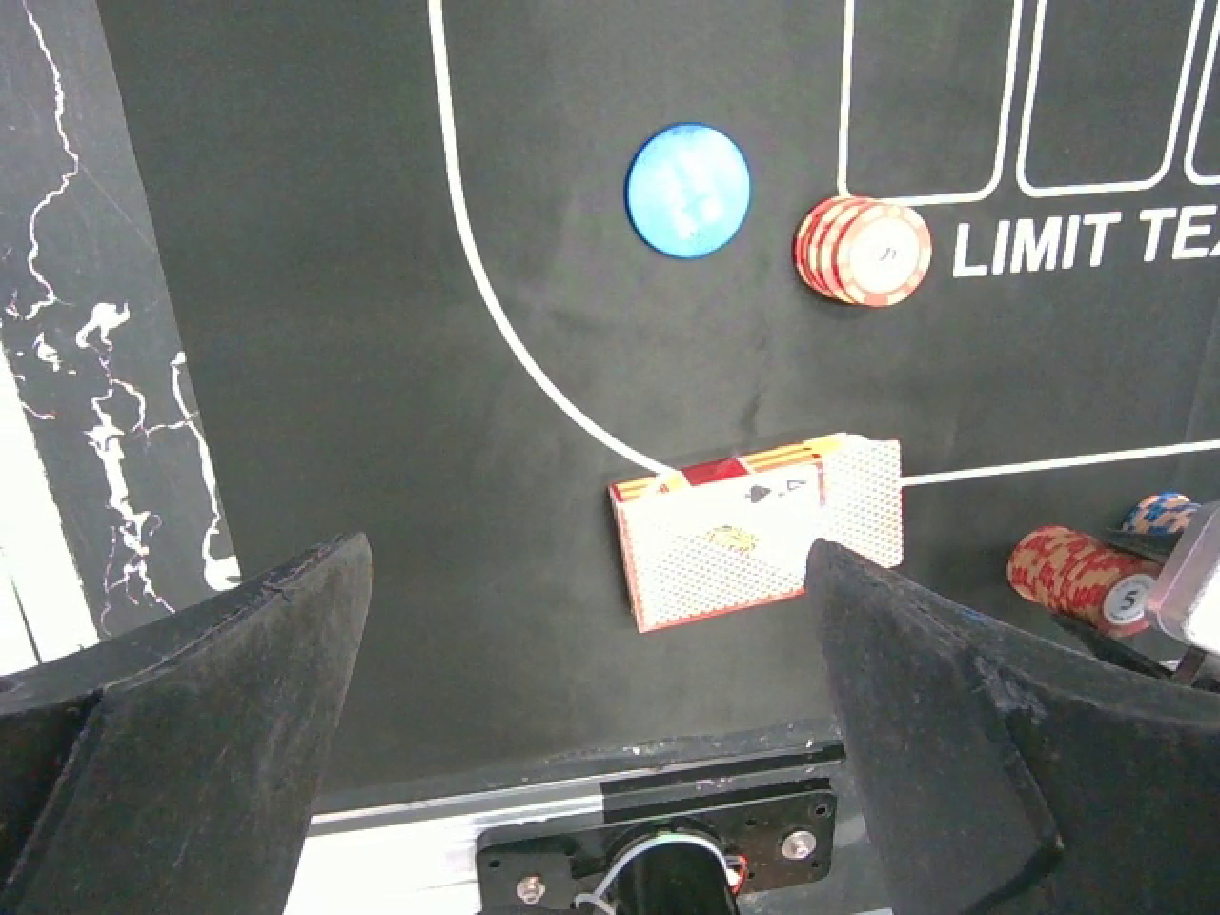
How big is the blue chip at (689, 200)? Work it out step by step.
Physical span ≈ 4.9 cm
Edge pixels: (689, 124), (689, 258)
Apparent span = 258 - 124 = 134 px
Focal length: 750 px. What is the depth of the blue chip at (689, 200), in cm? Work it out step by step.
Distance = focal length * physical span / apparent span = 750 * 4.9 / 134 = 27.4 cm
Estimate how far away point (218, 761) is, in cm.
9.1
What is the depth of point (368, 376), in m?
0.298
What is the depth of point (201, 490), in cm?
30.4
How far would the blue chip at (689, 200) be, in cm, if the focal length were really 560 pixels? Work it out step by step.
Distance = focal length * physical span / apparent span = 560 * 4.9 / 134 = 20.5 cm
